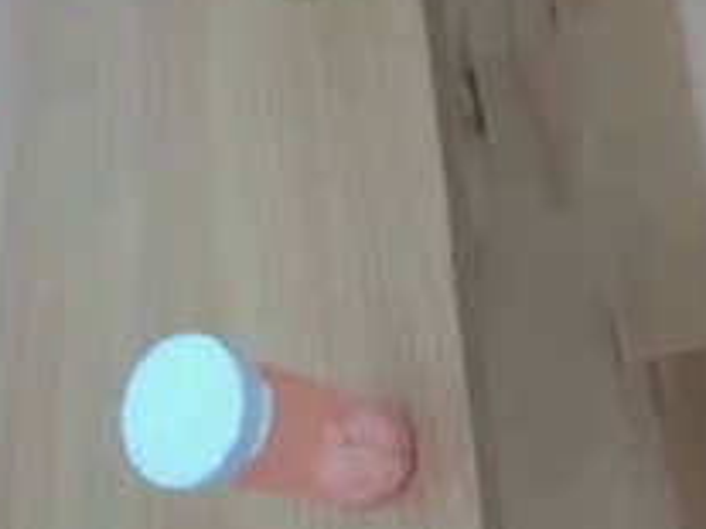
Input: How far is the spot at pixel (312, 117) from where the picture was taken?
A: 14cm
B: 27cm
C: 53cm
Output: B: 27cm
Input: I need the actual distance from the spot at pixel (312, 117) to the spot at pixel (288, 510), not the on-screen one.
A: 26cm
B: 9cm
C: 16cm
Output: B: 9cm
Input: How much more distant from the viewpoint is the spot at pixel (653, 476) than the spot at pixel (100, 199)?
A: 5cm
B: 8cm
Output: A: 5cm
